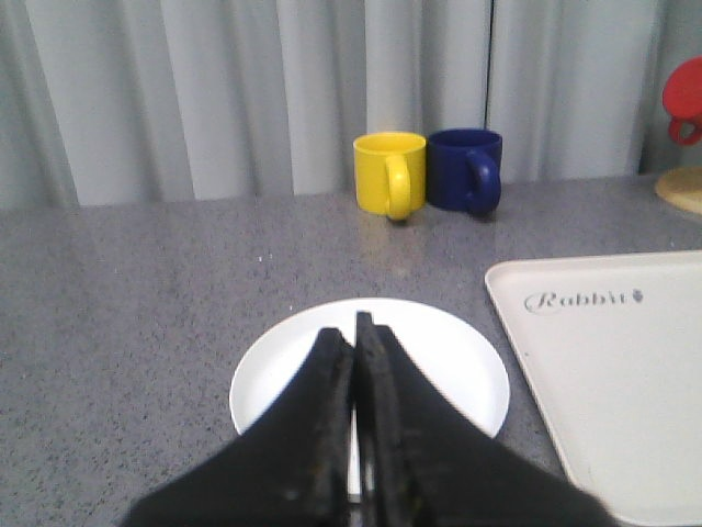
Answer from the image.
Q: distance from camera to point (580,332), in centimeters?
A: Approximately 41.8 centimeters
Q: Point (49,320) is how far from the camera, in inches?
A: Approximately 19.4 inches
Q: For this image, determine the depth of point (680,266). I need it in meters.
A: Approximately 0.491 meters
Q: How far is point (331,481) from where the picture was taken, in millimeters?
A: Approximately 68 millimeters
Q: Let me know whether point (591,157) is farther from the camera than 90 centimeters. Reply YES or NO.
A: NO
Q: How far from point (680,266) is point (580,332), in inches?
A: Approximately 5.8 inches
